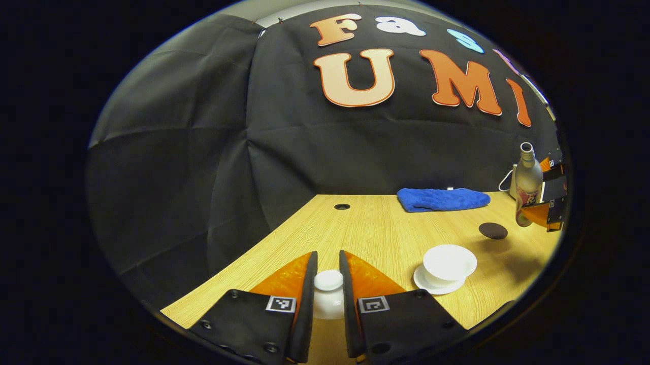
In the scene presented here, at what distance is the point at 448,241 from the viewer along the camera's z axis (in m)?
0.263

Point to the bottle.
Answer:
(527, 182)

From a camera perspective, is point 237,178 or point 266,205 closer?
point 237,178

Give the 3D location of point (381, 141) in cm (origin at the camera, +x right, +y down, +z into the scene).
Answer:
(20.6, -18.6, 55.5)

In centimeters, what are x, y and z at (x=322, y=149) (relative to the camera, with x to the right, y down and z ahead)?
(-1.4, -16.2, 61.7)

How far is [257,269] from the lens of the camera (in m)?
0.234

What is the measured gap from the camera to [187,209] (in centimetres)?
33.5

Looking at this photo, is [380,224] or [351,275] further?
[380,224]

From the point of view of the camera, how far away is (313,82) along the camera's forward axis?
20.57 inches

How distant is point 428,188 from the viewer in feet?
1.856

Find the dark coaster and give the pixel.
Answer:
(493, 230)

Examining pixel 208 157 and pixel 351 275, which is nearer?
pixel 351 275

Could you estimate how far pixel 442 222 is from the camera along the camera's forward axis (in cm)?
35.0

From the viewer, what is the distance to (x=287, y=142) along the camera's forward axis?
625 mm

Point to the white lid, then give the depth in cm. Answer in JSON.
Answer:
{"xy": [328, 280], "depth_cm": 9.3}

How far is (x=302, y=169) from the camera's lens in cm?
66.1

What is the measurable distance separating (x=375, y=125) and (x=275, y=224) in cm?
65.8

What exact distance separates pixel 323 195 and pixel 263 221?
0.311m

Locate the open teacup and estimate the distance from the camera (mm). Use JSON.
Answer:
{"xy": [449, 263], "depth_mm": 140}

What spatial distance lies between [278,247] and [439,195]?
539 mm

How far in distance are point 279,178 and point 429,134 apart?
63.8 cm
